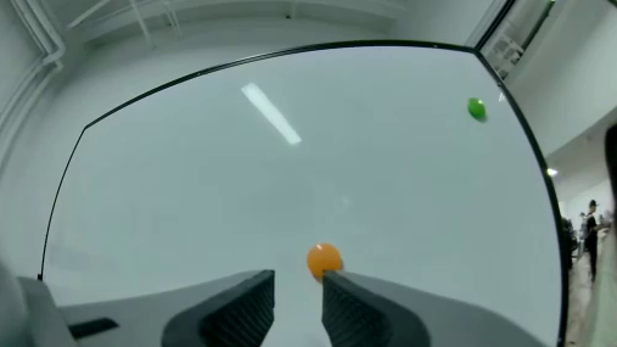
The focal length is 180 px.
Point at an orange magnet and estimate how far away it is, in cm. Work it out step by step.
Location: (324, 261)
Endpoints: (307, 268), (337, 251)
Span in the image = √((337 − 307)² + (268 − 251)²) = 34 px
True span ≈ 3.1 cm
Depth = focal length × true span ÷ span in the image = 180 × 3.1 ÷ 34 = 16.4 cm
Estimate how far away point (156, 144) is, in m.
0.274
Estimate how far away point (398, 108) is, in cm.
20.7
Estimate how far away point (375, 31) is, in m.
1.617
